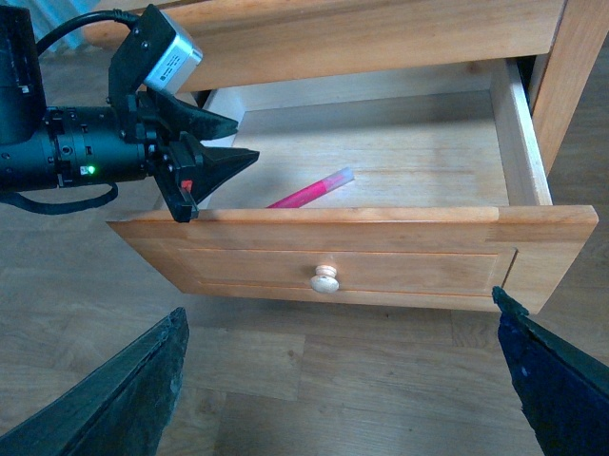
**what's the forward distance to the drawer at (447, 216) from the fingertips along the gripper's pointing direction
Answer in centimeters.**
14.8 centimeters

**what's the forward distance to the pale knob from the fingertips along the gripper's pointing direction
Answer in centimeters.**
17.6 centimeters

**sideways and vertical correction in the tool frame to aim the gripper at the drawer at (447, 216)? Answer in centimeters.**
8.6 centimeters right, 4.7 centimeters down

